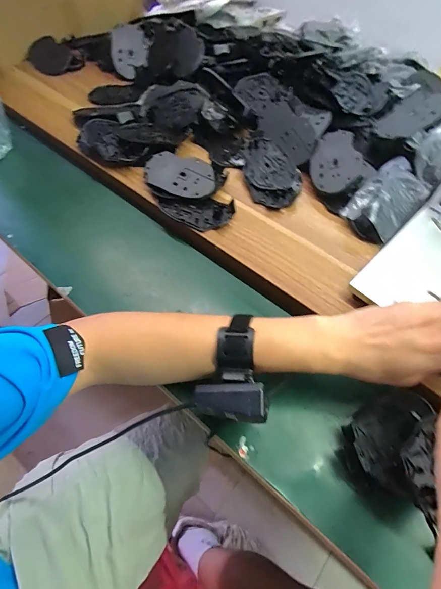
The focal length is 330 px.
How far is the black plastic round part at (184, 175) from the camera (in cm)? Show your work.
Edge pixels: (144, 168), (215, 184)
True size ~ 11.0 cm
Size in the image = sqrt((215 - 144)**2 + (184 - 168)**2) = 73 px
Depth = focal length * true size / size in the image = 330 * 11.0 / 73 = 49.7 cm
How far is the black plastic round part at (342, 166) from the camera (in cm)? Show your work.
Edge pixels: (312, 184), (361, 153)
True size ~ 8.9 cm
Size in the image = sqrt((361 - 312)**2 + (184 - 153)**2) = 58 px
Depth = focal length * true size / size in the image = 330 * 8.9 / 58 = 50.6 cm
